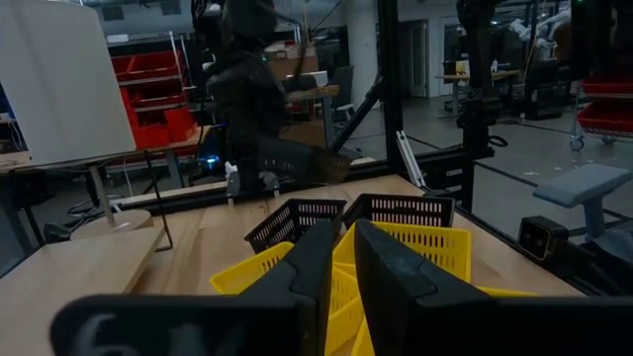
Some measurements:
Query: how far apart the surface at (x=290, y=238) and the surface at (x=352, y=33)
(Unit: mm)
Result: 4290 mm
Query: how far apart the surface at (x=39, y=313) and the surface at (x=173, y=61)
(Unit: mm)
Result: 3841 mm
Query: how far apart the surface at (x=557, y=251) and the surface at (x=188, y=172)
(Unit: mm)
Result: 3346 mm
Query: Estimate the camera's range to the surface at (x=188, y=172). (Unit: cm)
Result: 330.1 cm
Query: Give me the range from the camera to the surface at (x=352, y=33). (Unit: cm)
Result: 426.9 cm
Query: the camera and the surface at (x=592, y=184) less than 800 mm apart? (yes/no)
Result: yes
